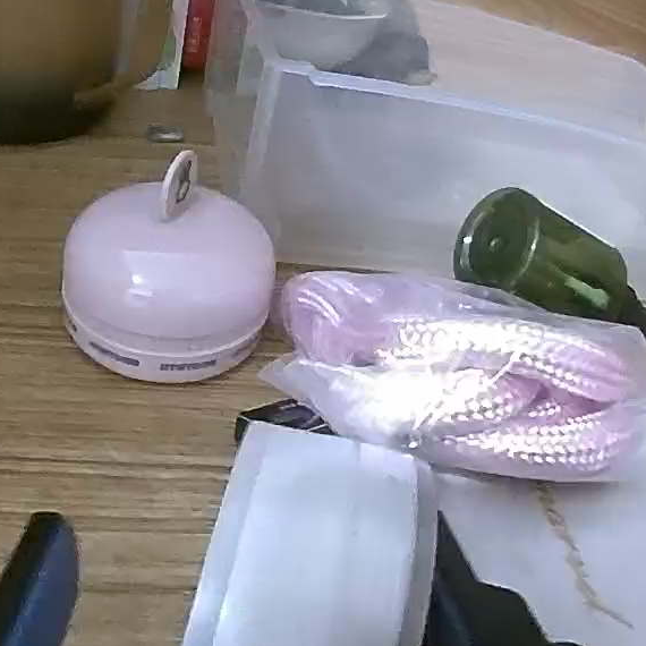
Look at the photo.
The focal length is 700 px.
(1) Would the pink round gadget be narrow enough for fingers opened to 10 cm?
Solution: Yes
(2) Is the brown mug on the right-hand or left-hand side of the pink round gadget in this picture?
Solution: Left
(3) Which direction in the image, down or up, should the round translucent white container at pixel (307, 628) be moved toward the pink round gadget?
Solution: Up
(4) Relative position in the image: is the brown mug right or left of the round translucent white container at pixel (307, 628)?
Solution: Left
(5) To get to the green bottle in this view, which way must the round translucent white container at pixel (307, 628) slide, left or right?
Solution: Right
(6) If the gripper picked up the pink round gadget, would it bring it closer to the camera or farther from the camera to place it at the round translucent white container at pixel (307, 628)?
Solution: Closer
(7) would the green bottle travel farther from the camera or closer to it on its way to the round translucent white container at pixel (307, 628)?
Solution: Closer
